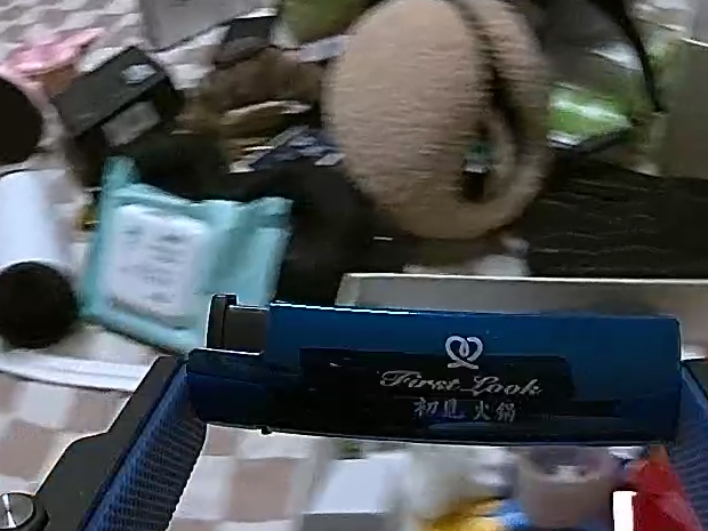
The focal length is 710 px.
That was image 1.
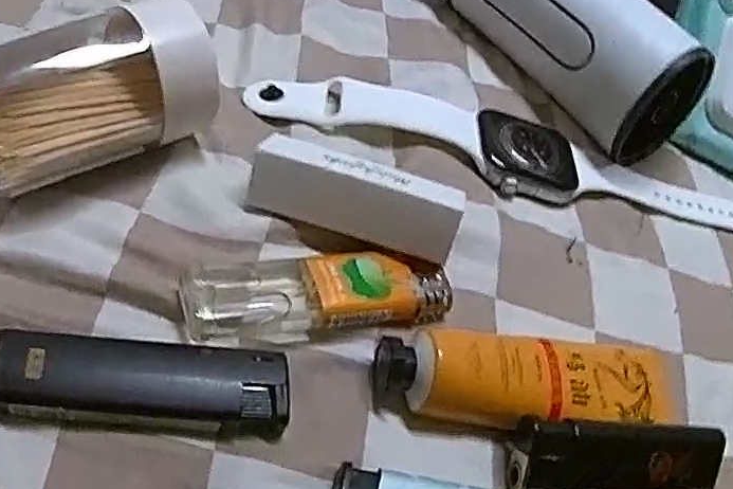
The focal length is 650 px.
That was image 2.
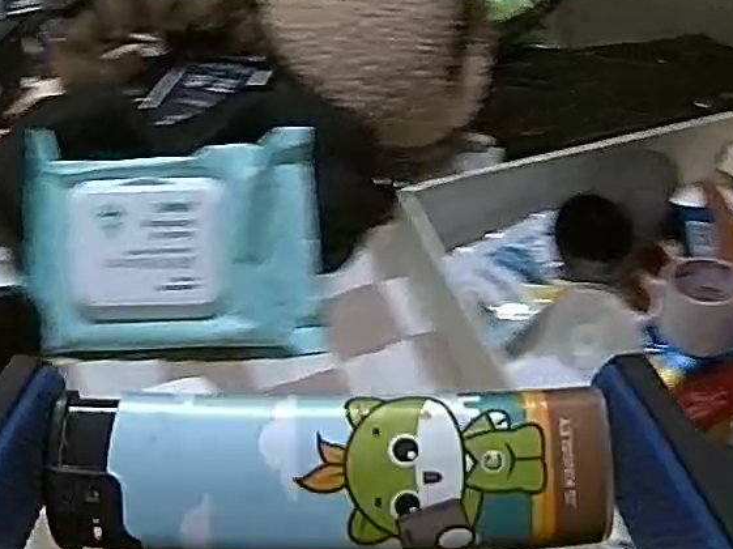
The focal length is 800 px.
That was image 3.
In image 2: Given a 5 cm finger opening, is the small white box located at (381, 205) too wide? no
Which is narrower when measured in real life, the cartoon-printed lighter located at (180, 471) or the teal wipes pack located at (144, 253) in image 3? the cartoon-printed lighter
